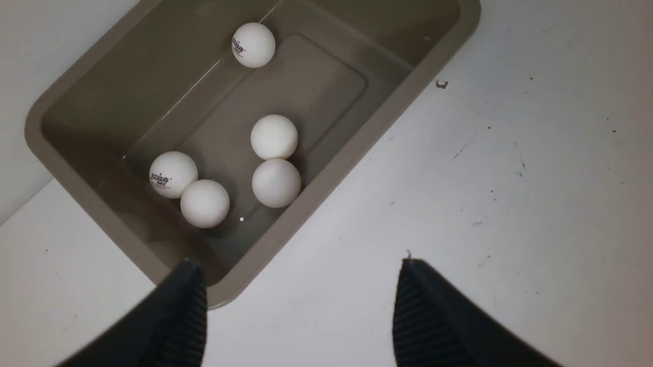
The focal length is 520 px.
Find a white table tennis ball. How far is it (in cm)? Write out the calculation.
Pixel: (253, 41)
Edges: (237, 29), (269, 61)
Apparent span = sqrt((269 - 237)^2 + (61 - 29)^2) = 45 px
Physical span: about 3.9 cm
Depth = focal length * physical span / apparent span = 520 * 3.9 / 45 = 45.1 cm
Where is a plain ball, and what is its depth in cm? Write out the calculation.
Pixel: (274, 134)
Edges: (251, 137), (298, 137)
Apparent span = 298 - 251 = 47 px
Physical span: about 3.9 cm
Depth = focal length * physical span / apparent span = 520 * 3.9 / 47 = 43.1 cm
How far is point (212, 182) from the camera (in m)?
0.43
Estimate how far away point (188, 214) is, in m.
0.42
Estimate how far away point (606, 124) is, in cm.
43.3
